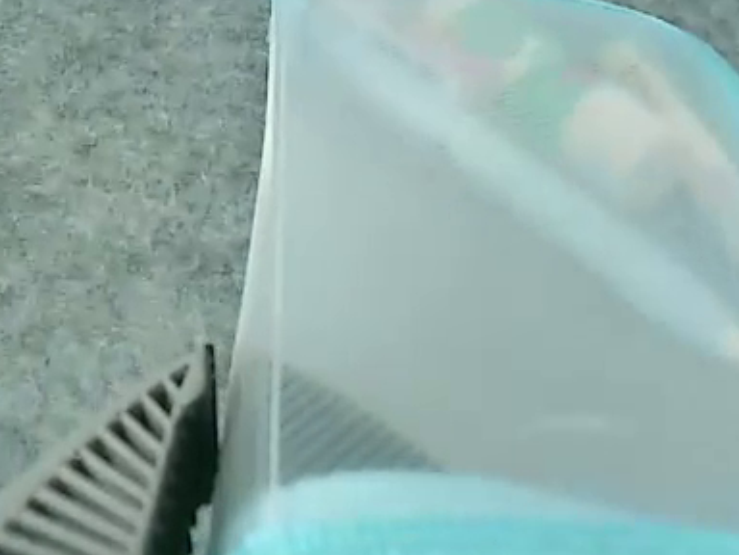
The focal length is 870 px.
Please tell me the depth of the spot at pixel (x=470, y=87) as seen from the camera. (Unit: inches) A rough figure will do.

~9 in.

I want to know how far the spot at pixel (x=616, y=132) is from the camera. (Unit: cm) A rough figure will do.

~23 cm.

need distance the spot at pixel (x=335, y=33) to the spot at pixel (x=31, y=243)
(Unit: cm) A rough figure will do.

~10 cm.

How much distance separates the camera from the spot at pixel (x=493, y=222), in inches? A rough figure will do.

~8 in.

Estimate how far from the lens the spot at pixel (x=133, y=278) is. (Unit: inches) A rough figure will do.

~9 in.

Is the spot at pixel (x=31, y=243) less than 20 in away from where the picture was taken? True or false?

True.

